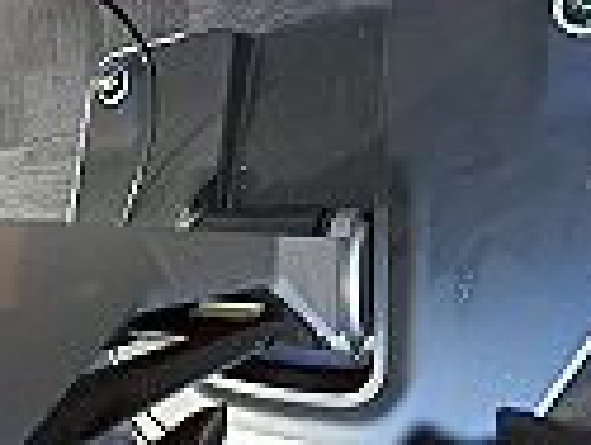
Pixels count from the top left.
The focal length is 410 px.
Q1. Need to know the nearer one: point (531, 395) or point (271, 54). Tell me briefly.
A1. Point (531, 395) is nearer.

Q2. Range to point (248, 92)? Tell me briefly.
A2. Point (248, 92) sits about 52 centimeters away.

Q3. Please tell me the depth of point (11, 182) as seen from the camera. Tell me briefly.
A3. It's about 101 centimeters away.

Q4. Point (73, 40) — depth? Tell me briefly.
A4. Close to 95 centimeters.

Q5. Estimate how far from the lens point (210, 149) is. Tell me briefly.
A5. Depth: 48 centimeters.

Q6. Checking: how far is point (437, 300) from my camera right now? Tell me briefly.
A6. Estimated at 37 centimeters.

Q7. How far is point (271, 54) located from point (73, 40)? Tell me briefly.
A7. About 68 centimeters.

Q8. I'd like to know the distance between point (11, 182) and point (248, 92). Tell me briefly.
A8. Around 81 centimeters, point to point.

